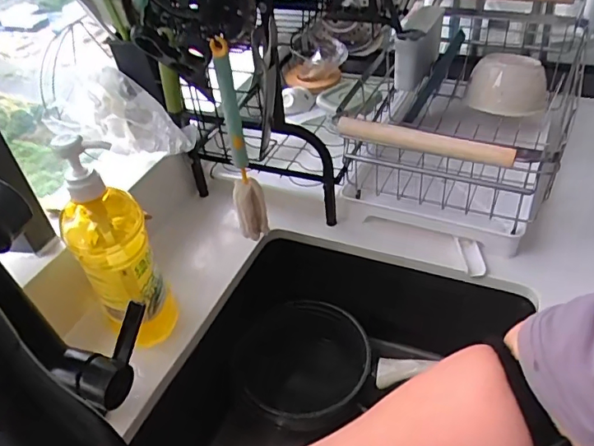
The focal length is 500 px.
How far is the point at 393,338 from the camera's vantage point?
0.770m

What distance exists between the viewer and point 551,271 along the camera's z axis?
0.617 m

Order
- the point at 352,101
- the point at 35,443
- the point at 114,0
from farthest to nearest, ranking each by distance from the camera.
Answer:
the point at 352,101 → the point at 114,0 → the point at 35,443

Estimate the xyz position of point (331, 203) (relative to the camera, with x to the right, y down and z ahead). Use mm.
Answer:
(49, -27, 698)

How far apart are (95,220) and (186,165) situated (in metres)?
0.267

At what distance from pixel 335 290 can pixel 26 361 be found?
1.932ft

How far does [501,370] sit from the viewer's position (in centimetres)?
31.2

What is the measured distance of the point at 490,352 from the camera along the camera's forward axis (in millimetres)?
327

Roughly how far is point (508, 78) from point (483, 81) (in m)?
0.036

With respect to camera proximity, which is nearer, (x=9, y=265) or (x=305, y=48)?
(x=9, y=265)

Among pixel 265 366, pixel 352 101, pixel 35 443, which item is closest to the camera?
pixel 35 443

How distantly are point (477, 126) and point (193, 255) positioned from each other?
0.513 m

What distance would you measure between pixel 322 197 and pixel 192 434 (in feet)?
1.707

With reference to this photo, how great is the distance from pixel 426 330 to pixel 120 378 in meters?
0.447

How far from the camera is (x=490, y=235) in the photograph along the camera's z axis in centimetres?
63.2

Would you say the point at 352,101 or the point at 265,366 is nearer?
the point at 352,101

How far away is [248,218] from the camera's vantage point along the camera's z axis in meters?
0.652

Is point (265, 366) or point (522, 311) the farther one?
point (265, 366)

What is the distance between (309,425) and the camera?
26.17 inches

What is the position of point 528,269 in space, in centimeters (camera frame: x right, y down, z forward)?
(28.8, 5.8, 62.0)

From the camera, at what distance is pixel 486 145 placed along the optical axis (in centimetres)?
50.1

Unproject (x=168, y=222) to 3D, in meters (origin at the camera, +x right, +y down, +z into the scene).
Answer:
(-0.214, -0.001, 0.829)

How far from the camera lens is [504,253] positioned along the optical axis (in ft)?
2.081
